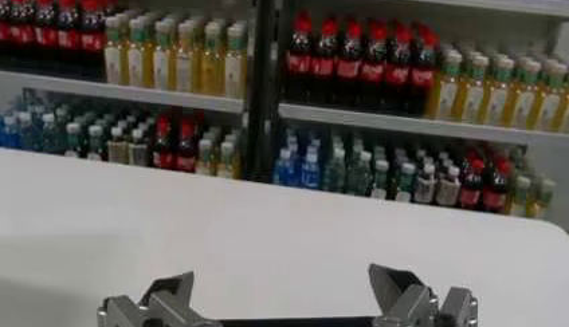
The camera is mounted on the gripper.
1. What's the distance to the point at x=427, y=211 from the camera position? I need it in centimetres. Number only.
62.0
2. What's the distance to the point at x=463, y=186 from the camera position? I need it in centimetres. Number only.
135.5
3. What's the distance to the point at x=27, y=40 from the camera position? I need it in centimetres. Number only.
131.0
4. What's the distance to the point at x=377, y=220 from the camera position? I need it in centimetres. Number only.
58.0
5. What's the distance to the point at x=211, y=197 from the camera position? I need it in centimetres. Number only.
58.4
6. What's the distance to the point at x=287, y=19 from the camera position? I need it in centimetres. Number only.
123.0
